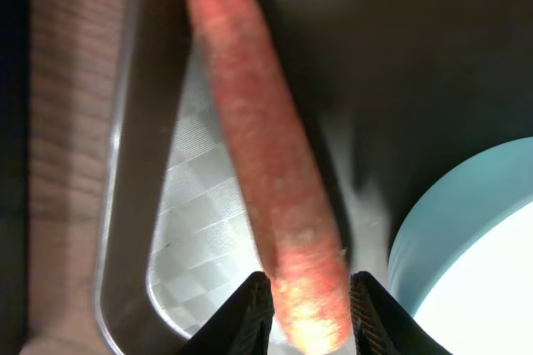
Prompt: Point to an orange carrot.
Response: (275,162)

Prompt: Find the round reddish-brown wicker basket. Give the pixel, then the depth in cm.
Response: Not found

